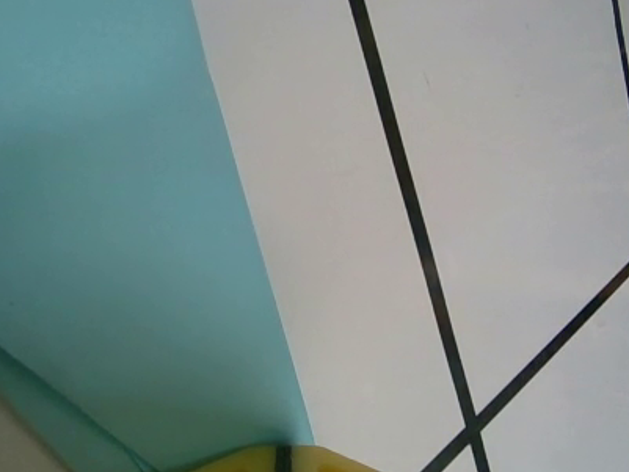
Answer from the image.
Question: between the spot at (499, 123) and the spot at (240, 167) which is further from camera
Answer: The spot at (499, 123) is further away.

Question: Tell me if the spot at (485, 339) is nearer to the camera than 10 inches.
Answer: yes

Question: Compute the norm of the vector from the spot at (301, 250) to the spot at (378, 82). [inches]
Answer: I'd say 1.4 inches.

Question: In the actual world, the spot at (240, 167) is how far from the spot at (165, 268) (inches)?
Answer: They're about 0.8 inches apart.

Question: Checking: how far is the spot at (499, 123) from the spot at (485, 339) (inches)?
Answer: The distance is about 1.8 inches.

